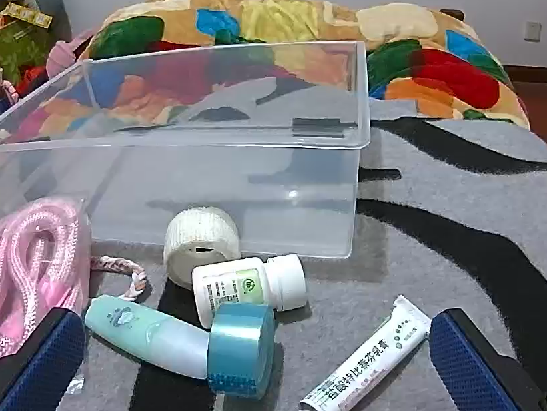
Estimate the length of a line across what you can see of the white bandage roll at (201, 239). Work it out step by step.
Actual size ≈ 4.0 cm
Edge pixels: (164, 264), (232, 220)
Size in the image = √((232 - 164)² + (264 - 220)²) = 81 px
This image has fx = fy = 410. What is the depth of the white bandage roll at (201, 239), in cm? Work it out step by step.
Depth = focal length · actual size / size in the image = 410 · 4.0 / 81 = 20.2 cm
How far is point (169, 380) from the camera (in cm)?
16.7
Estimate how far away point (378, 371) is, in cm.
14.8
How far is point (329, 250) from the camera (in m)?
0.213
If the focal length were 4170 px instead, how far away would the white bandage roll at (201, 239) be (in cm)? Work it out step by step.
Depth = focal length · actual size / size in the image = 4170 · 4.0 / 81 = 205.9 cm
